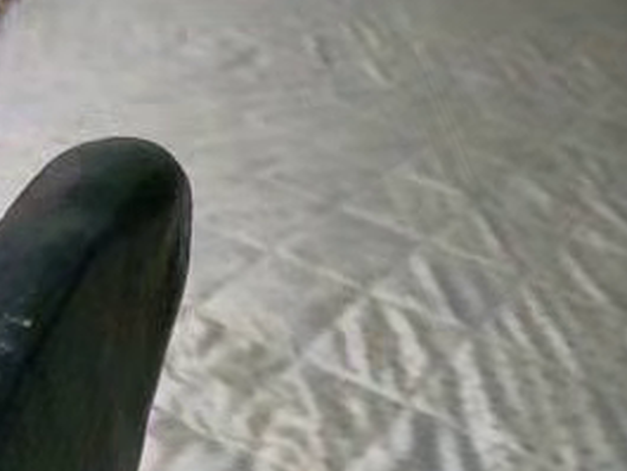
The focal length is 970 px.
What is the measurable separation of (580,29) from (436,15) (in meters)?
0.20

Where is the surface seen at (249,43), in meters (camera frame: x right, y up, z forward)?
(-0.078, 0.235, 1.184)

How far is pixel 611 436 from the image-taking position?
0.66m

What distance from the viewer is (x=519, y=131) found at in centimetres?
103.0

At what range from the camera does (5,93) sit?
103.7 centimetres

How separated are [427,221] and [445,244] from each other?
0.04 meters

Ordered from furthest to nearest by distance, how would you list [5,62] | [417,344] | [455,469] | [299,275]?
[5,62]
[299,275]
[417,344]
[455,469]

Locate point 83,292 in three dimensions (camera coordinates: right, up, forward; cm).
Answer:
(-1.7, -0.4, 7.6)

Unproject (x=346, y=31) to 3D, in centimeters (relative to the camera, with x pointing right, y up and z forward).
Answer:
(4.2, 26.4, 123.9)

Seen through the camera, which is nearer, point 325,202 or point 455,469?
point 455,469

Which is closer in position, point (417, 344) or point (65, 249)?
point (65, 249)

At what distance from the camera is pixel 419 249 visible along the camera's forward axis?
32.88 inches

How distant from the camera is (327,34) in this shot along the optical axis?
4.027 ft

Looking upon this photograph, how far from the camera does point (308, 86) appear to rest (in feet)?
3.59

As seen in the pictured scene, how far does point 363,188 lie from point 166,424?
0.34 m

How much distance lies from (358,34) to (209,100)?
0.27 m

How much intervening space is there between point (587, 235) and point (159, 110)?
458 millimetres

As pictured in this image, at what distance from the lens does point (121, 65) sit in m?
1.11

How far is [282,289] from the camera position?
78.1 centimetres

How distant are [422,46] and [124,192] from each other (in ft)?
3.81

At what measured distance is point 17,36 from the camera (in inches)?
45.77

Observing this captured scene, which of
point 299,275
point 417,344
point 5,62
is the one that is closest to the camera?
point 417,344

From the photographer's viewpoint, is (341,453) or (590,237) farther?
(590,237)
